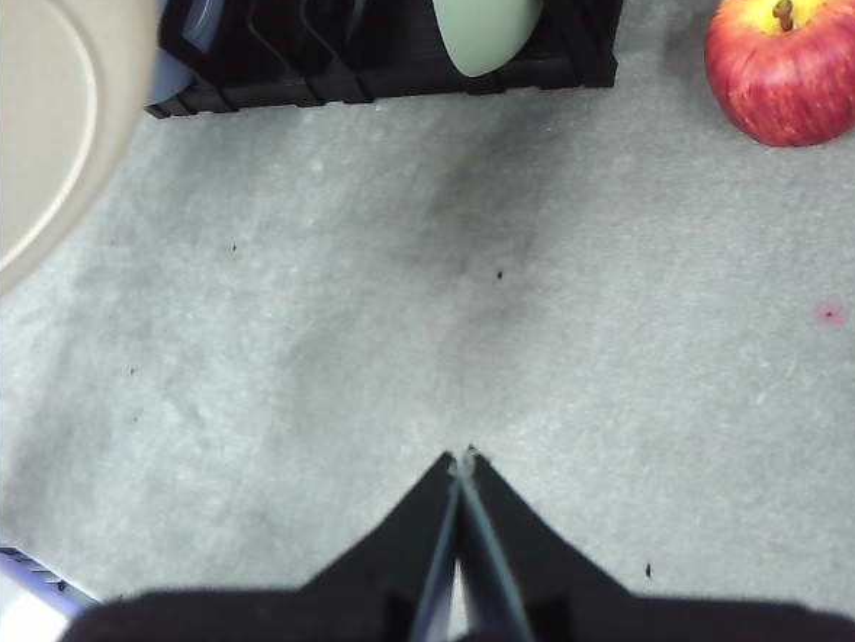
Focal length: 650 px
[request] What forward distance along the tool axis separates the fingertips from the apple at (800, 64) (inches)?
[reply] 6.1 in
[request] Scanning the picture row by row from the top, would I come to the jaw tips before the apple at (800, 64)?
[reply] No
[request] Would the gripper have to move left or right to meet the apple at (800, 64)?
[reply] Right
